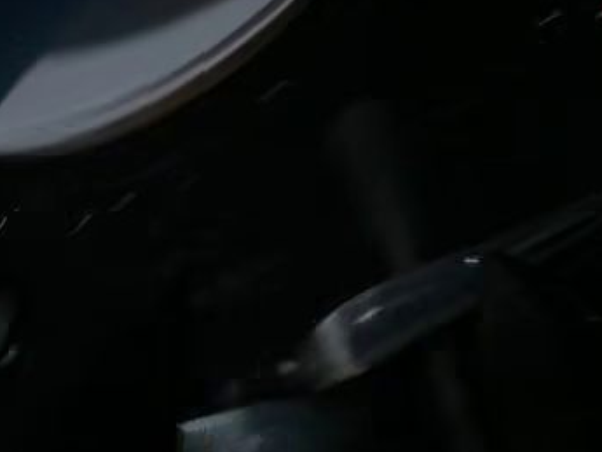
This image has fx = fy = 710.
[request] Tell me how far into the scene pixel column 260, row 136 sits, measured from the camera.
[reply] Approximately 23.7 cm
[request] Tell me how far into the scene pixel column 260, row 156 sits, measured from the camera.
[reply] Approximately 23.2 cm
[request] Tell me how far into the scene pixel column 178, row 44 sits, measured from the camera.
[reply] Approximately 25.3 cm
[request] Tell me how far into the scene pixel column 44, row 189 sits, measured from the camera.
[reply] Approximately 25.8 cm
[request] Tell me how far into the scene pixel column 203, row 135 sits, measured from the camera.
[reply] Approximately 24.6 cm
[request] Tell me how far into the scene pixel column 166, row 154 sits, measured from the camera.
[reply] Approximately 24.7 cm
